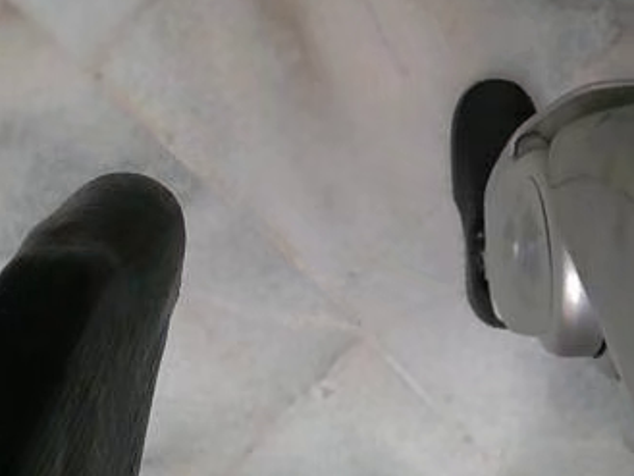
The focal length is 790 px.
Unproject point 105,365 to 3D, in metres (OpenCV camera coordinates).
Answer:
(-0.019, 0.012, 0.075)

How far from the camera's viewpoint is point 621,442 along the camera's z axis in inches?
24.37

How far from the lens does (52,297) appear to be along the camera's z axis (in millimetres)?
73

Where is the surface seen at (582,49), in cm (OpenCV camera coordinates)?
(19.9, -14.1, 56.5)

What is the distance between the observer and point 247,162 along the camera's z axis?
2.019 ft

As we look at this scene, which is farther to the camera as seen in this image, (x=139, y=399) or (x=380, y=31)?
(x=380, y=31)

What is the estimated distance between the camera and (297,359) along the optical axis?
64.2cm

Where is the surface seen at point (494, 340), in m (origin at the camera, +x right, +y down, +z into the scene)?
(0.139, 0.080, 0.616)

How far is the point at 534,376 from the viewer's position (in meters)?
0.617

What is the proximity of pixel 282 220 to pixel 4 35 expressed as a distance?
0.260 metres

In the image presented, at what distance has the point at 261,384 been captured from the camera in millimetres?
651

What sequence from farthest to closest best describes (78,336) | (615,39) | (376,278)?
1. (376,278)
2. (615,39)
3. (78,336)

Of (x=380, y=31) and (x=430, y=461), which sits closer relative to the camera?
(x=380, y=31)

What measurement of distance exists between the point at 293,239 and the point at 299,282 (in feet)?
0.113

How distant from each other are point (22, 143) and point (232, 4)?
20.2cm

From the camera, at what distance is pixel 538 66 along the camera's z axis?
0.571 meters

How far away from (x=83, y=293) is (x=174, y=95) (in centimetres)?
55.8

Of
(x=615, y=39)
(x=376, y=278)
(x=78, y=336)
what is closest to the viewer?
(x=78, y=336)

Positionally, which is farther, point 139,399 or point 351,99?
point 351,99

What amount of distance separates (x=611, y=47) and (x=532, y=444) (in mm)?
317

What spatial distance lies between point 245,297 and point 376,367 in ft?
0.387

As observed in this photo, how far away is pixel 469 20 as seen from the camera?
571 millimetres

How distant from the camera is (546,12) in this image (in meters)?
0.563
